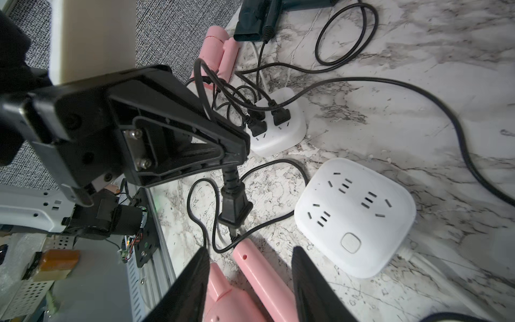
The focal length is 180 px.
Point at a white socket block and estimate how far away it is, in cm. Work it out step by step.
Position in the image: (355, 209)
Endpoints: (327, 256), (379, 174)
Apparent span = sqrt((379 - 327)^2 + (256 - 174)^2) = 97 px
Physical span ≈ 9.7 cm
Depth = focal length * physical span / apparent span = 180 * 9.7 / 97 = 18.0 cm
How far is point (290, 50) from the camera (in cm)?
38.0
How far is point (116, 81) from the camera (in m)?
0.100
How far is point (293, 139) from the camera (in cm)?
27.2
